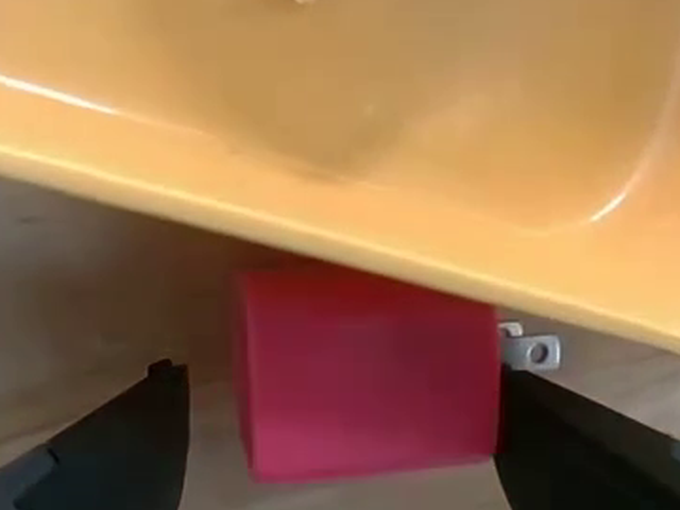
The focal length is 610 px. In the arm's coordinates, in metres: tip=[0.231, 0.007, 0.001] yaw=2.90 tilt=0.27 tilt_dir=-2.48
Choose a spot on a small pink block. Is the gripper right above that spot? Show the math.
Small pink block: pixel (371, 397)
Spot straight below the gripper: (346, 385)
Error right in the image ≈ -0.001 m
Error up in the image ≈ 0.003 m
Image right, in the arm's axes = (cos(yaw), sin(yaw)) = (cos(2.90), sin(2.90)) = (-0.971, 0.239)
Image up, in the arm's axes = (-sin(yaw), cos(yaw)) = (-0.239, -0.971)
Move = error right * image right + error up * image up = -0.001 * (-0.971, 0.239) + 0.003 * (-0.239, -0.971) = (0.000, -0.003) m
New position = tip + move = (0.231, 0.007) + (0.000, -0.003) = (0.231, 0.004) m
Length of the move = sqrt(0.000^2 + (-0.003)^2) = 0.003 m
Lined up (within 0.02 m)? 0.003 < 0.02, so yes
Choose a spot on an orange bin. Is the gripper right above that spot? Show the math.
Orange bin: pixel (240, 110)
Spot straight below the gripper: (346, 385)
Error right in the image ≈ -0.017 m
Error up in the image ≈ 0.049 m
Image right, in the arm's axes = (cos(yaw), sin(yaw)) = (cos(2.90), sin(2.90)) = (-0.971, 0.239)
Image up, in the arm's axes = (-sin(yaw), cos(yaw)) = (-0.239, -0.971)
Move = error right * image right + error up * image up = -0.017 * (-0.971, 0.239) + 0.049 * (-0.239, -0.971) = (0.005, -0.052) m
New position = tip + move = (0.231, 0.007) + (0.005, -0.052) = (0.236, -0.045) m
Length of the move = sqrt(0.005^2 + (-0.052)^2) = 0.052 m
Lined up (within 0.02 m)? 0.052 >= 0.02, so no
